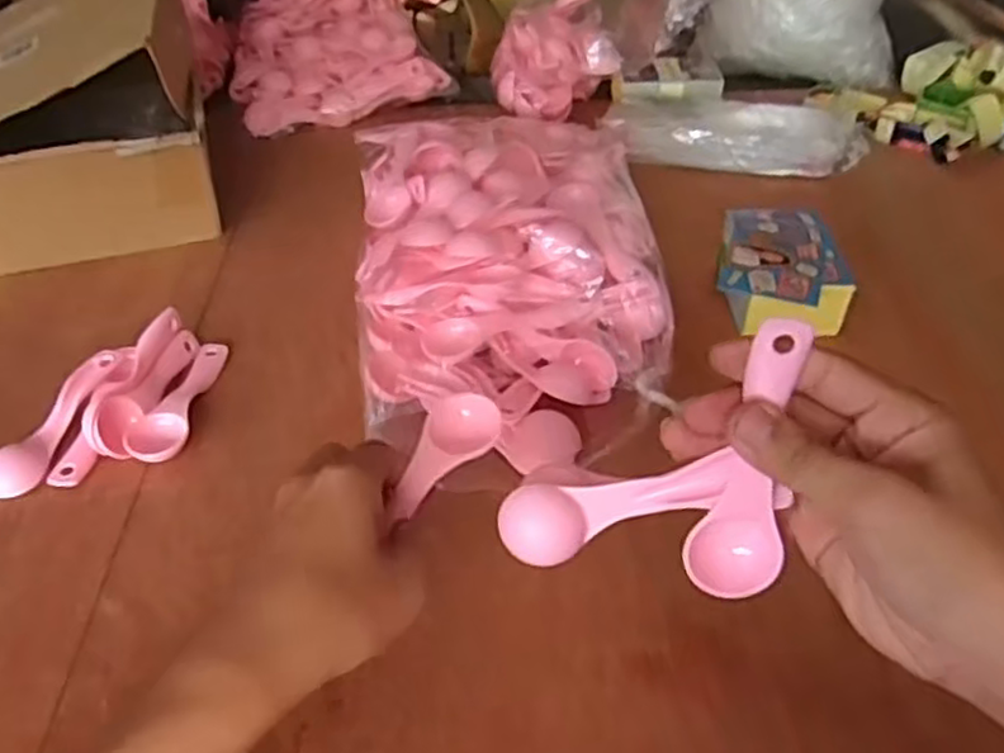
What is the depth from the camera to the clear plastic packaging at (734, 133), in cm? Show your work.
Edge pixels: (603, 124), (867, 144)
True size parallel to the image plane ≈ 23.4 cm
Apparent size = √((867 - 603)² + (144 - 124)²) = 265 px
Focal length ≈ 850 px
Depth = focal length · true size / apparent size = 850 · 23.4 / 265 = 75.1 cm
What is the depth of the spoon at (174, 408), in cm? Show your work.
Edge pixels: (228, 348), (131, 456)
True size parallel to the image plane ≈ 8.9 cm
Apparent size = √((228 - 131)² + (456 - 348)²) = 145 px
Depth = focal length · true size / apparent size = 850 · 8.9 / 145 = 52.2 cm
